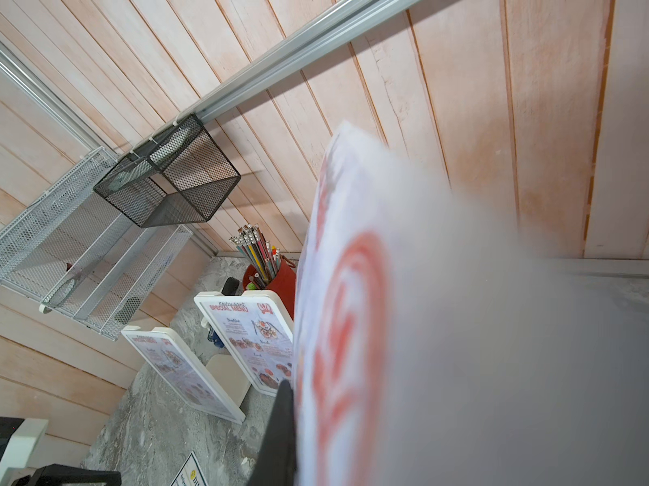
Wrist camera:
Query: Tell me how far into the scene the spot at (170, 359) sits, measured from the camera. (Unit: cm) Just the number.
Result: 42.9
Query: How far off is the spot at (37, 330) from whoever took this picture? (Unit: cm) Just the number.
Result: 58.4
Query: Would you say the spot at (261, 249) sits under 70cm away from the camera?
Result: yes
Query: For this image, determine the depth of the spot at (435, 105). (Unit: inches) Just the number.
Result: 13.3
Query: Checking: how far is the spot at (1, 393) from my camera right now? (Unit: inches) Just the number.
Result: 21.2
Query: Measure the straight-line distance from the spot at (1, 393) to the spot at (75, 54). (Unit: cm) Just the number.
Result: 71.0
